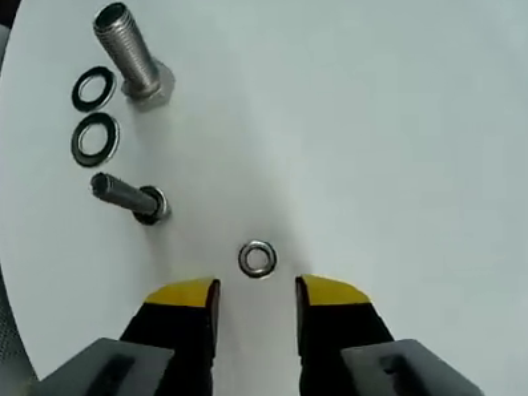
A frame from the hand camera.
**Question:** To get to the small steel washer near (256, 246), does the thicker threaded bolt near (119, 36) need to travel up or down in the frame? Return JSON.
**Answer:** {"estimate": "down"}

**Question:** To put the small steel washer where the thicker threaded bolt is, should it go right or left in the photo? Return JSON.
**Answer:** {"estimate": "left"}

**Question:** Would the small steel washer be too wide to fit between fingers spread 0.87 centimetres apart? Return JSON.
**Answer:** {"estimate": true}

